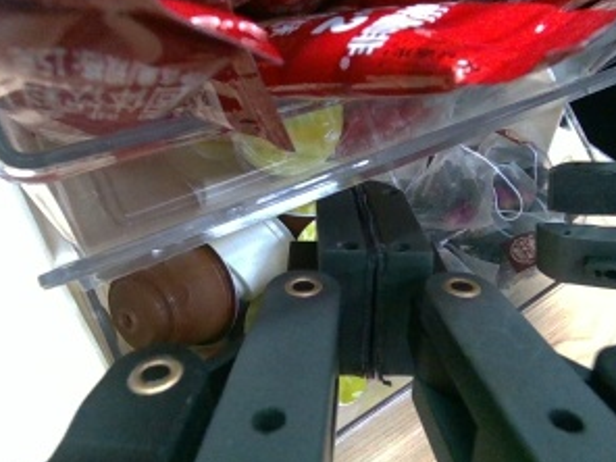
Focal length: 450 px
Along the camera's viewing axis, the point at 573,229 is 6.4 in out.
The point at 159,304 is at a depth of 6.8 in.
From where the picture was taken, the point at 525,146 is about 9.9 in away.
